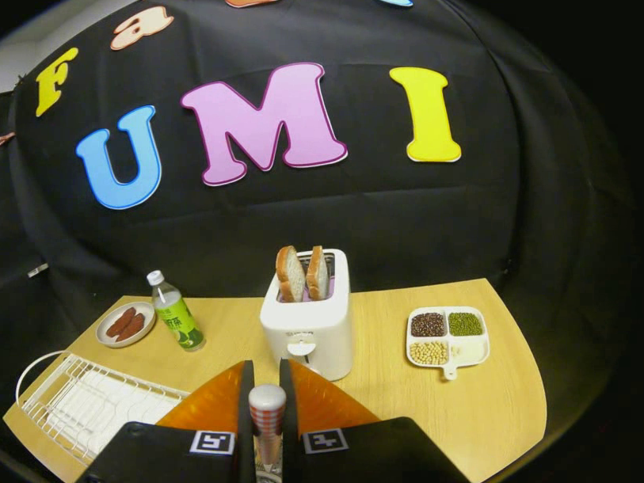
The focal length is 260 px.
Query: please estimate depth for the green-labelled bottle at x=177, y=311
Report lengths in mm.
Result: The depth is 410 mm.
Query: between the white toaster at x=308, y=328 and the spot at x=148, y=87 which is further from camera
Result: Farther: the spot at x=148, y=87
Query: Give me the depth of the spot at x=467, y=298. Report lengths in mm.
Result: Close to 500 mm.
